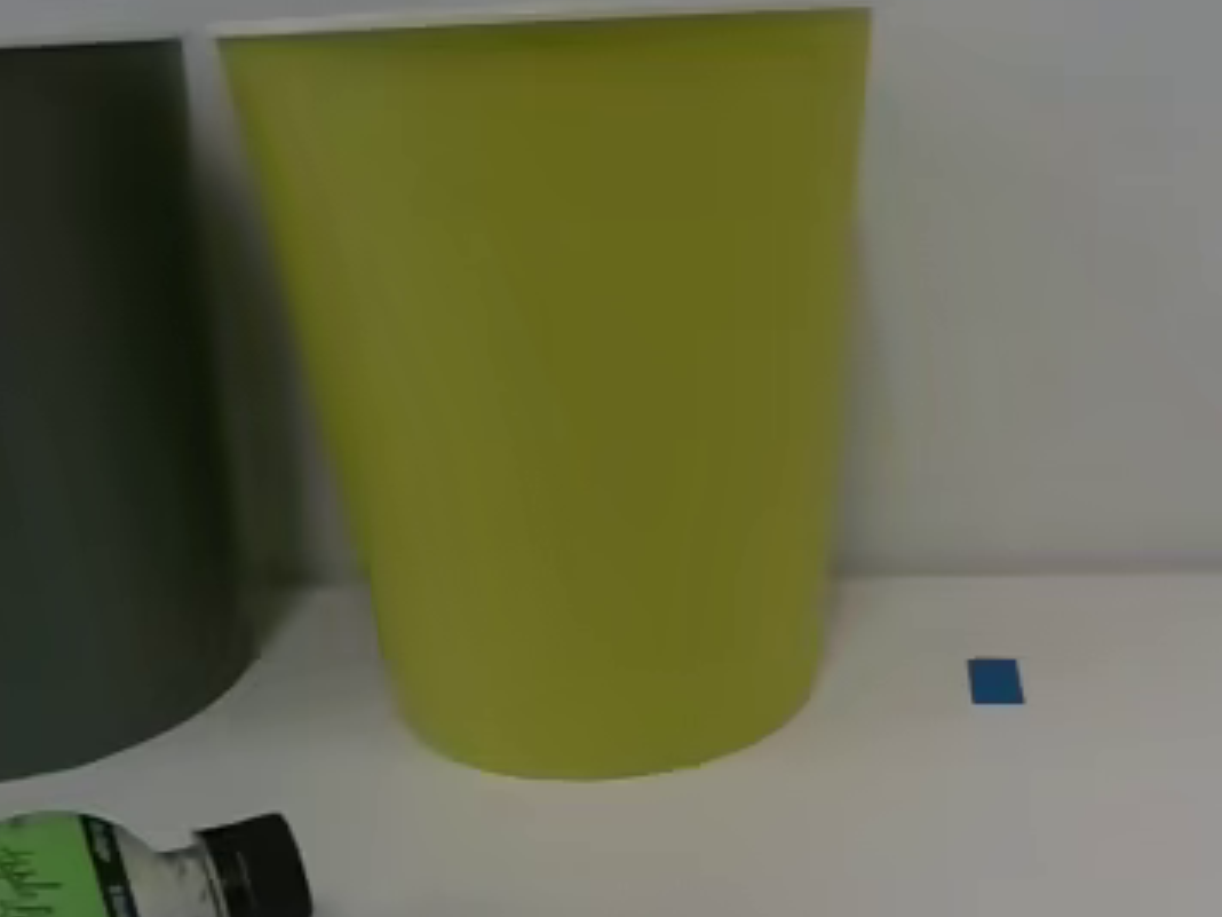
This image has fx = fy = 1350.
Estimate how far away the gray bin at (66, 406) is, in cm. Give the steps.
True span ≈ 23.2 cm
Opposite edges: (90, 46), (90, 757)
Span in the image = 757 - 46 = 711 px
Distance = focal length × true span / span in the image = 1350 × 23.2 / 711 = 44.1 cm
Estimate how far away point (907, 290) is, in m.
0.536
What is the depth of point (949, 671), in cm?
51.1
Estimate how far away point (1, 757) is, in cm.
45.8
